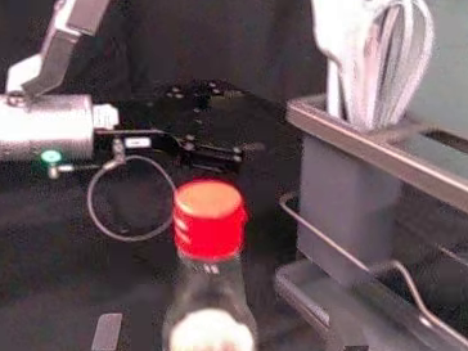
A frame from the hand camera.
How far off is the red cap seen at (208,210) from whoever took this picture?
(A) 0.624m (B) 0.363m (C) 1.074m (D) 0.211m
D
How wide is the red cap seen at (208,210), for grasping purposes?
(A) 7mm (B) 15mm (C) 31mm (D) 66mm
C
